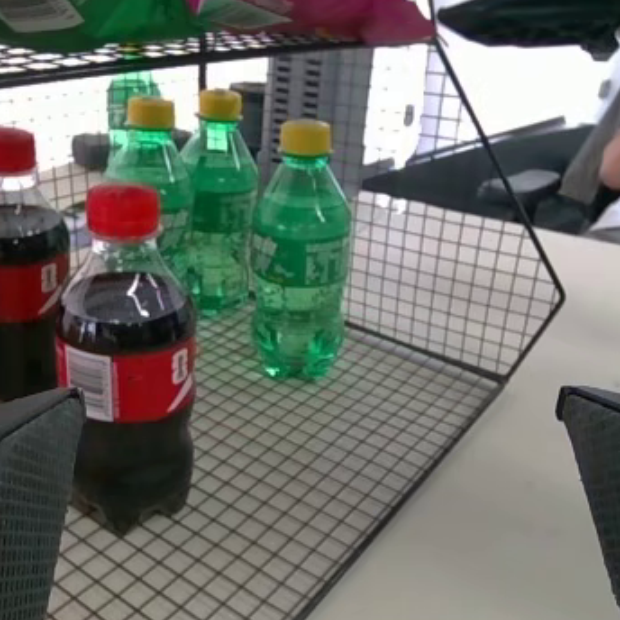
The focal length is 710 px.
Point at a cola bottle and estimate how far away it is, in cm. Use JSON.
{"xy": [127, 310], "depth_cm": 28.1}
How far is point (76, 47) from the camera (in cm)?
20.1
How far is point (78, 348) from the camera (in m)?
0.28
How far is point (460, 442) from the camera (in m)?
0.40
